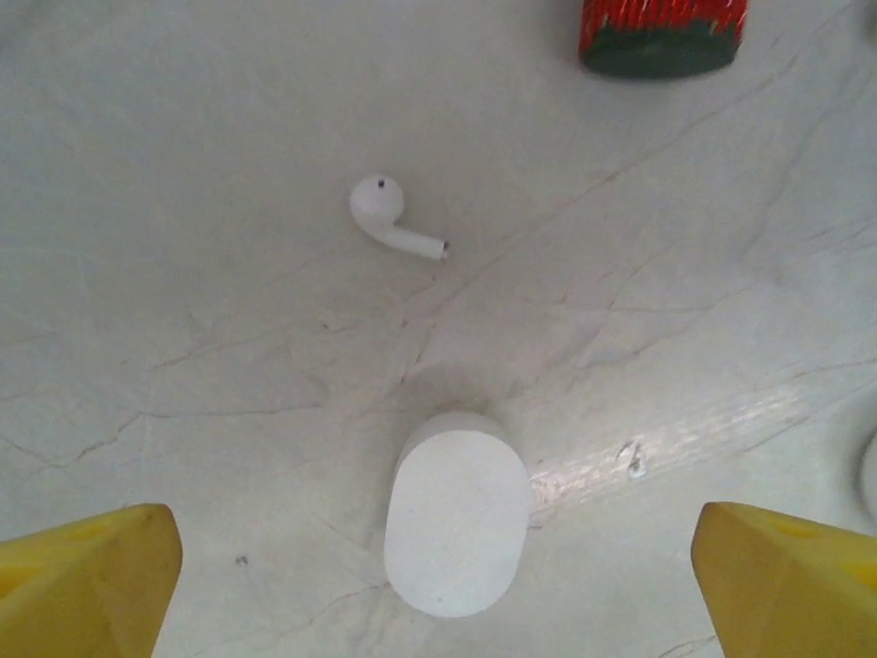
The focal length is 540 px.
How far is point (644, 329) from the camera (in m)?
0.168
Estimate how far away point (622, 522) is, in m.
0.179
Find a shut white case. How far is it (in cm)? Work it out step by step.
Position in the image: (456, 514)
Edge pixels: (389, 502), (526, 529)
Apparent size = sqrt((526 - 389)**2 + (529 - 502)**2) = 140 px
Real size ~ 4.0 cm
Depth = focal length * real size / apparent size = 540 * 4.0 / 140 = 15.4 cm
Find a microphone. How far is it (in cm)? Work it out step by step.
Position in the image: (663, 34)
Edge pixels: (580, 39), (742, 39)
Apparent size = 742 - 580 = 162 px
Real size ~ 3.7 cm
Depth = focal length * real size / apparent size = 540 * 3.7 / 162 = 12.3 cm
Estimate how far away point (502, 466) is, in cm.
15.1
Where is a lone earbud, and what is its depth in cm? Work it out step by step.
Position in the image: (388, 213)
Edge pixels: (359, 181), (420, 255)
Apparent size = sqrt((420 - 359)**2 + (255 - 181)**2) = 96 px
Real size ~ 2.8 cm
Depth = focal length * real size / apparent size = 540 * 2.8 / 96 = 15.8 cm
